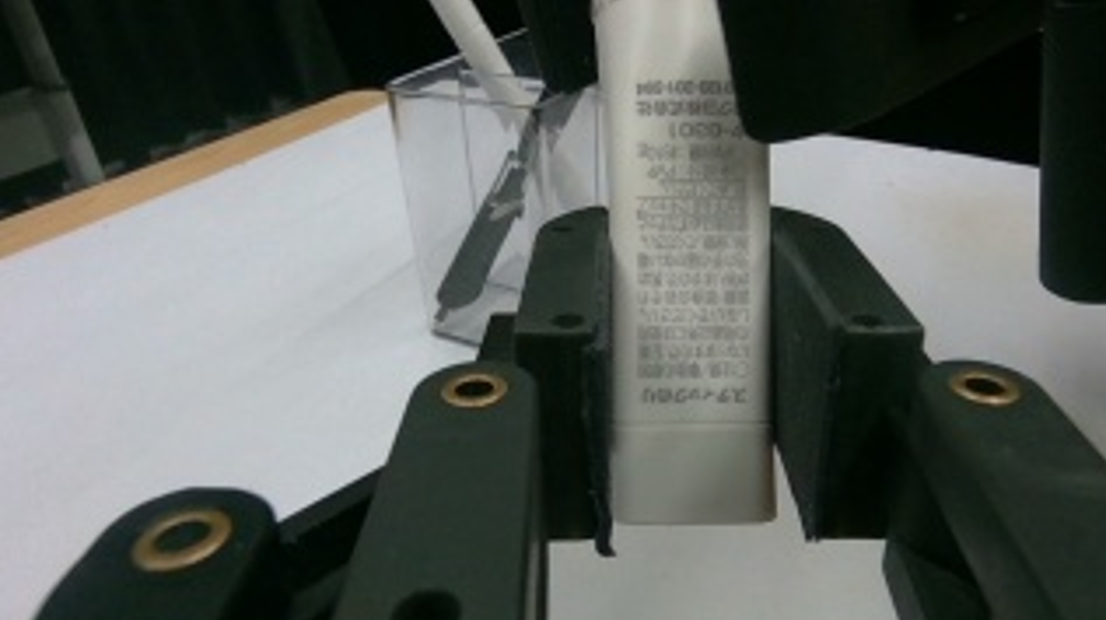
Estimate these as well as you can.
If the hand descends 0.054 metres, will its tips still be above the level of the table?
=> yes
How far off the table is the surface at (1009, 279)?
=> 0.000 metres
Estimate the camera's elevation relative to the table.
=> 0.175 metres
